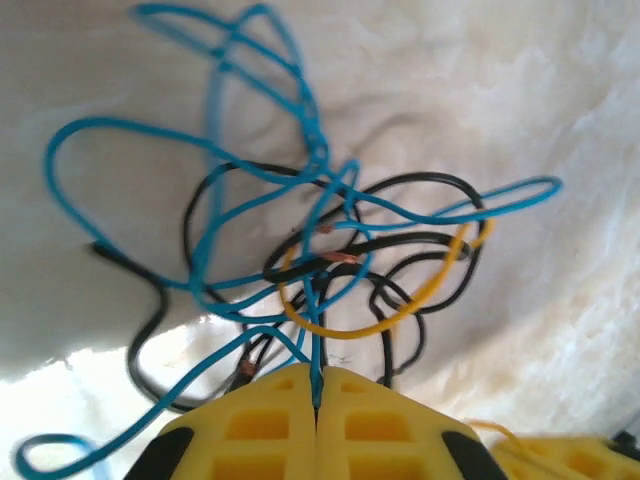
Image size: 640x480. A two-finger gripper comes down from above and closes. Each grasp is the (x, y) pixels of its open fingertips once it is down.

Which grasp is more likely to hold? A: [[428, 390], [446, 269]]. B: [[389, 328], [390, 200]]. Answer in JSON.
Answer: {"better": "B", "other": "slips"}

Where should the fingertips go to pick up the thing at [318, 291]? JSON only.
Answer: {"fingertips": [[391, 331], [409, 187]]}

